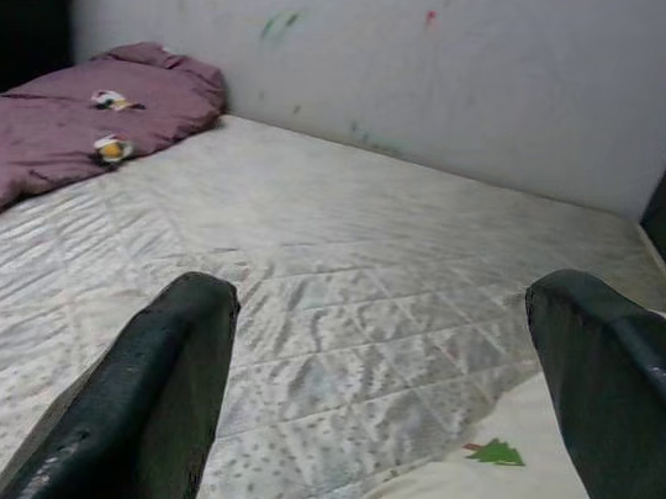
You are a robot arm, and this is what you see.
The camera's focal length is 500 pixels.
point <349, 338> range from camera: 29 inches
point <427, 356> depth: 29 inches
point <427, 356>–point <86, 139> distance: 35 inches
